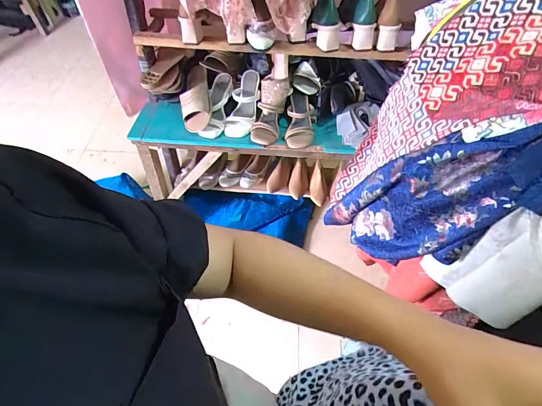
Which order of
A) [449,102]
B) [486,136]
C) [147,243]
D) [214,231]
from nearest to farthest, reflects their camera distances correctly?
[147,243], [214,231], [486,136], [449,102]

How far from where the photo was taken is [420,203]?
64.7 centimetres

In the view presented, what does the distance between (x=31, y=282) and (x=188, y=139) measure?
0.916 metres

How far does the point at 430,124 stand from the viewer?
64.4 centimetres

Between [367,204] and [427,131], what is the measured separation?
0.217m

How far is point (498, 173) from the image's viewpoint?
0.551 meters

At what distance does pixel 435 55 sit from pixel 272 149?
50.8cm

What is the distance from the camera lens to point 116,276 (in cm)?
21.2

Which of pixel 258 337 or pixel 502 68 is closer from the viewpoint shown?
pixel 502 68

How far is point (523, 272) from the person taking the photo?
1.841 feet

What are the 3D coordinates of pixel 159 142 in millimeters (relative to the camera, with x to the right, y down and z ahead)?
(-359, -197, 1073)

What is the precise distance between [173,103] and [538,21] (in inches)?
37.70

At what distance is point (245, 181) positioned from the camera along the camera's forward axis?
4.661 feet

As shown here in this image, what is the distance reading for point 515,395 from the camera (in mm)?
179

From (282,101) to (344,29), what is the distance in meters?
0.269

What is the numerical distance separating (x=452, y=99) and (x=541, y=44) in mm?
144

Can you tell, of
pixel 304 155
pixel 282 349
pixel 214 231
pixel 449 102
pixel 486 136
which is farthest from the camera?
pixel 282 349

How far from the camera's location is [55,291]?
0.187 metres

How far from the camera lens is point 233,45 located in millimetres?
908

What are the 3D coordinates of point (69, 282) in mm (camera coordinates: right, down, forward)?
(-117, 46, 193)

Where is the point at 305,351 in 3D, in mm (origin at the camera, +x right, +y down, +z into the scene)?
(135, 588, 1312)

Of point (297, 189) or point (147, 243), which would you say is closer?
point (147, 243)

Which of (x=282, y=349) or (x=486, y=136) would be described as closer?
(x=486, y=136)
